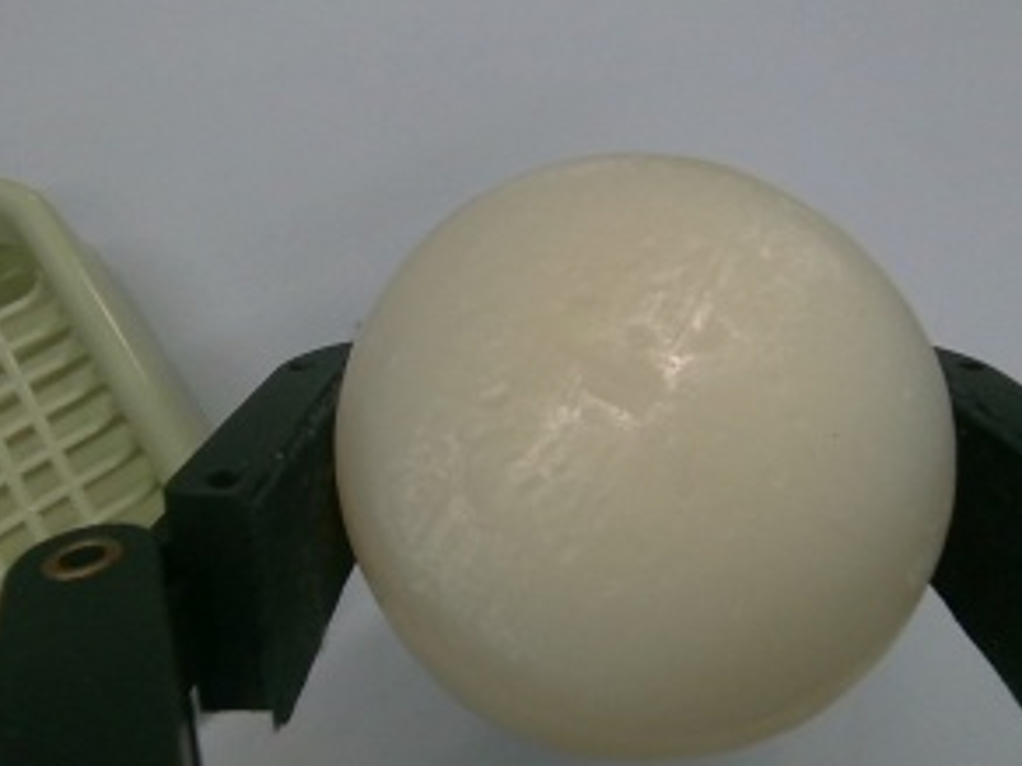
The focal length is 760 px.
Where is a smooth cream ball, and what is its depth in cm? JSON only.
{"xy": [645, 424], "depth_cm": 6.7}
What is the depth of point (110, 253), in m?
0.20
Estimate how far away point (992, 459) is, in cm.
7.6
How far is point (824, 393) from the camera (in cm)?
6.9
